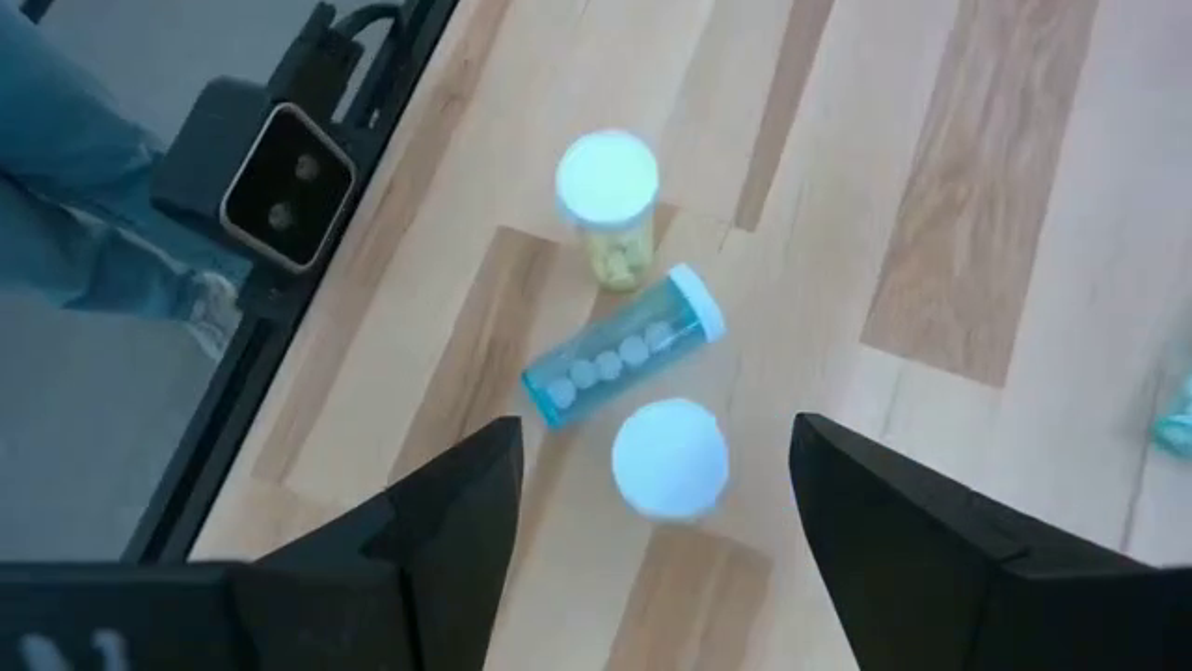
**I'd like to know the width of the yellow bottle. I need it in centimetres. A rough figure will do. Leave out the unit.**
2

**For this image, determine the depth of the yellow bottle. I need it in centimetres. A rough figure will do. Leave out the unit.**
15

